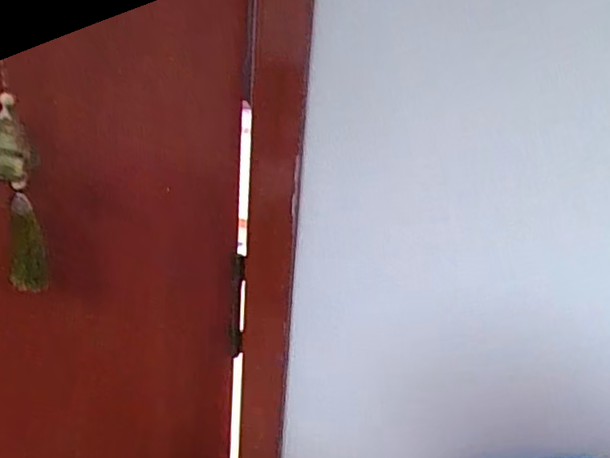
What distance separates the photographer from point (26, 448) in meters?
0.832

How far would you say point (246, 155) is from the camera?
24.14 inches

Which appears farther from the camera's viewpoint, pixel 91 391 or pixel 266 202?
pixel 91 391

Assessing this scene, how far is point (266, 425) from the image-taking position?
30.46 inches

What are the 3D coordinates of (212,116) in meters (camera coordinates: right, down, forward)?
(-0.096, -0.116, 0.616)

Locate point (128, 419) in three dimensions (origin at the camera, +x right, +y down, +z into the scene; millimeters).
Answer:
(-246, 265, 829)

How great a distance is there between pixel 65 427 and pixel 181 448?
166 millimetres

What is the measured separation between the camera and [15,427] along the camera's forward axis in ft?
2.732

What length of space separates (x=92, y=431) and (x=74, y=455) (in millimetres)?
41

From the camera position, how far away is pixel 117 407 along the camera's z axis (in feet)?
2.713

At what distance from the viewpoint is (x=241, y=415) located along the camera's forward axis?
762mm

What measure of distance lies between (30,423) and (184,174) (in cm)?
43.8

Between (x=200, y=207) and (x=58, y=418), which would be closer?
(x=200, y=207)

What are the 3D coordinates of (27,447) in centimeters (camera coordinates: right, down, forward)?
(-38.3, 30.3, 83.2)

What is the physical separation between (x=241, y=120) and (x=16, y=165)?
0.210 m

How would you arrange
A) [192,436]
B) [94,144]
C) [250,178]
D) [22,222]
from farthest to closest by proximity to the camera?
[192,436]
[94,144]
[250,178]
[22,222]

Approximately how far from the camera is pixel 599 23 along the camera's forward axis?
198 millimetres

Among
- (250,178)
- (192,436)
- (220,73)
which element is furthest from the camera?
(192,436)

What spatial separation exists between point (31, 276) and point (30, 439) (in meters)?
0.405

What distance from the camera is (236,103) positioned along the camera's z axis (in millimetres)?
583

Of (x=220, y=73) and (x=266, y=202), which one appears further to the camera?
(x=266, y=202)

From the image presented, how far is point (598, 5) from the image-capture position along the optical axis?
18.1 cm

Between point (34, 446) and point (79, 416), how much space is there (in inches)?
2.91
